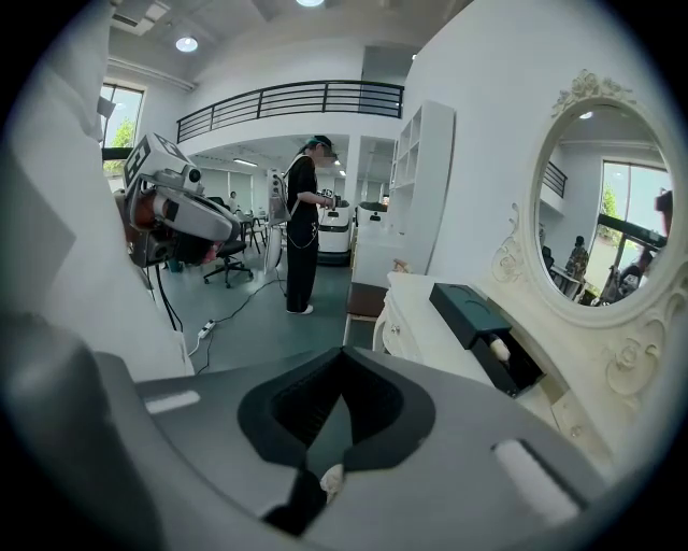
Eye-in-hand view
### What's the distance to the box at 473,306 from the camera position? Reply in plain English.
Its depth is about 43.6 cm.

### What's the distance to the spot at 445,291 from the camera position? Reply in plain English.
Its depth is about 51.4 cm.

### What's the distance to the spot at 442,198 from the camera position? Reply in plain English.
Its depth is about 109.8 cm.

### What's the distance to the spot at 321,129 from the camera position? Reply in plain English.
Its depth is about 272.3 cm.

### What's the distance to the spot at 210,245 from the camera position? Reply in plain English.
Its depth is about 14.2 cm.

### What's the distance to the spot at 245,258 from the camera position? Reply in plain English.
Its depth is about 294.0 cm.

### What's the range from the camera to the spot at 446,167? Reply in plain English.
It's about 99.8 cm away.

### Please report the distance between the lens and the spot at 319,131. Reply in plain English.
Roughly 274.4 cm.

